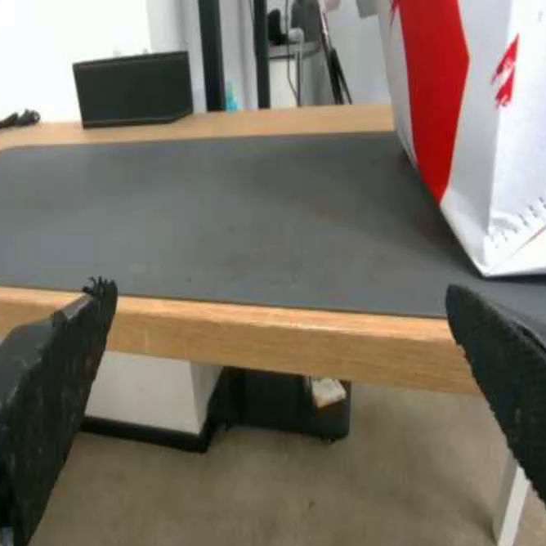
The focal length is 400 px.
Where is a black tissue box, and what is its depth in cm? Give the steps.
Pixel: (131, 89)
Opposite edges: (77, 95), (190, 85)
Apparent span = sqrt((190 - 77)**2 + (95 - 85)**2) = 113 px
Actual span ~ 23.0 cm
Depth = focal length * actual span / apparent span = 400 * 23.0 / 113 = 81.4 cm
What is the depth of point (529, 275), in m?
0.23
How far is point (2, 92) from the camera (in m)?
1.00
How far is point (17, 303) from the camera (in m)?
0.29
